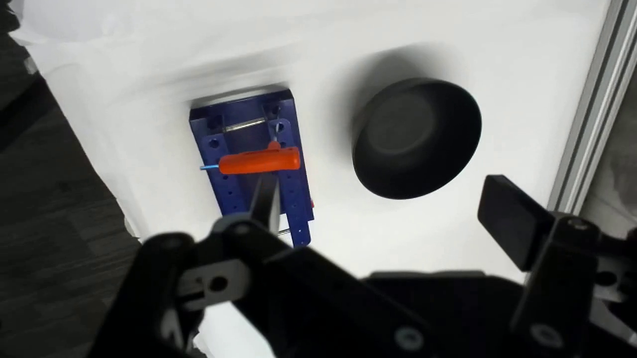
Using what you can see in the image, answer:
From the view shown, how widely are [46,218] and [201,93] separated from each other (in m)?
1.293

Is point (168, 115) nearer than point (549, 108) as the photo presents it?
Yes

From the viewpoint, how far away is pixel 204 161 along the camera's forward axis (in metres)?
0.455

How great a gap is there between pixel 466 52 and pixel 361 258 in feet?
1.295

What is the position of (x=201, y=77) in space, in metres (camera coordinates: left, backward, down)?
(0.146, -0.448, -0.127)

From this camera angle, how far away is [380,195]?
0.569 m

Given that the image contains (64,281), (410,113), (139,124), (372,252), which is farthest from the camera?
(64,281)

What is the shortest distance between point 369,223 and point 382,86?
24.8cm

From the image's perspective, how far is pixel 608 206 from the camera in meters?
0.696

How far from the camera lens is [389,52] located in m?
0.493

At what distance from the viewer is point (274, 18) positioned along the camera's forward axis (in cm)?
43.3

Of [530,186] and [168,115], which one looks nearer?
[168,115]

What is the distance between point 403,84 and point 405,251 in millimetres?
348

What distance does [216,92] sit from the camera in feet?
1.515

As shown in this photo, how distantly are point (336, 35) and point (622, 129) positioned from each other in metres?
0.540

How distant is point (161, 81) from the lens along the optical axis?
437 mm

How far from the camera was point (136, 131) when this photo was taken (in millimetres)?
462

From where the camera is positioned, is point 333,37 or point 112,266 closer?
point 333,37

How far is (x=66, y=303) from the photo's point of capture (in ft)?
5.230

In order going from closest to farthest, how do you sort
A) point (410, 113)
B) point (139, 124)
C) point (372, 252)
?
point (139, 124) → point (410, 113) → point (372, 252)

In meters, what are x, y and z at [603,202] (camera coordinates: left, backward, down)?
(-0.544, -0.704, 0.041)

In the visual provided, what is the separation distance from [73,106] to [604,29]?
74.4cm

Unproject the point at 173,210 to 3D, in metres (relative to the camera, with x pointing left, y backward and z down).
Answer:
(0.216, -0.538, 0.044)
